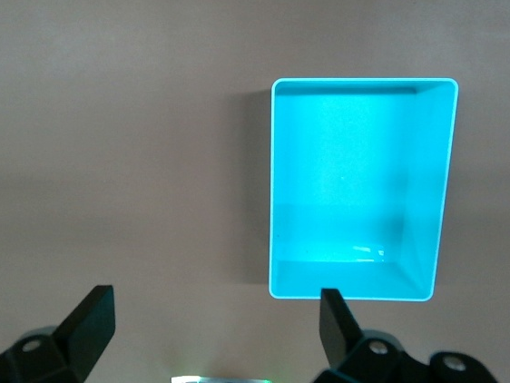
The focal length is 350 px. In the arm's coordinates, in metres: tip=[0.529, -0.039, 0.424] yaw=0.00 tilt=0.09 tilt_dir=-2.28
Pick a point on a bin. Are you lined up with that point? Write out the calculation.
Bin: at (359, 188)
Where the gripper would land: (249, 157)
Error right in the picture: about 0.176 m
Error up in the picture: about -0.051 m
Picture right, in the arm's axes = (cos(yaw), sin(yaw)) = (cos(0.00), sin(0.00)) = (1.000, 0.000)
Picture up, in the arm's axes = (-sin(yaw), cos(yaw)) = (0.000, 1.000)
Move = error right * picture right + error up * picture up = 0.176 * (1.000, 0.000) + (-0.051) * (0.000, 1.000) = (0.176, -0.051) m
Target = tip + move = (0.529, -0.039) + (0.176, -0.051) = (0.705, -0.090) m
Length of the move = sqrt(0.176^2 + (-0.051)^2) = 0.183 m
Lined up (within 0.02 m)? 0.183 >= 0.02, so no
